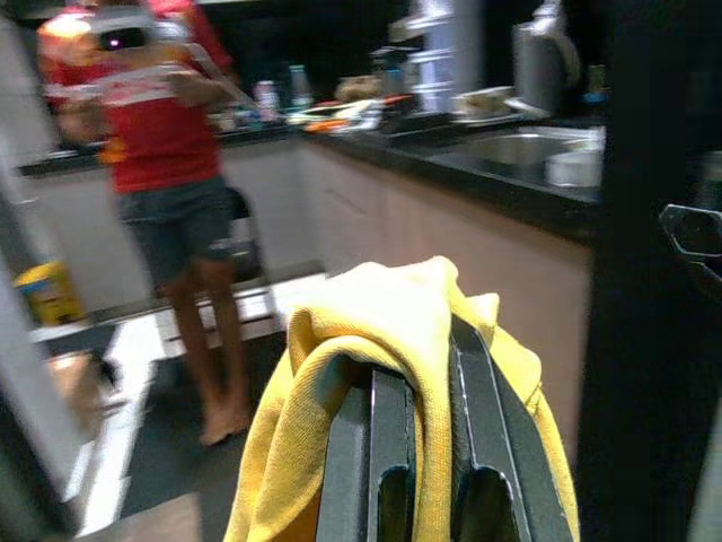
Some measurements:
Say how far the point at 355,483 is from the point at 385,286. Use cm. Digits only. 4.2
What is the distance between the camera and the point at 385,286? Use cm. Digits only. 9.6
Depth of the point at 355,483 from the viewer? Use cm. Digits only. 6.4
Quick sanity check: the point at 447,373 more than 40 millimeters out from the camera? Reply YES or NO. YES
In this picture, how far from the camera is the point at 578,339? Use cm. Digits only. 62.0
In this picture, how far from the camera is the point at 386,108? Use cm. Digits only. 117.5
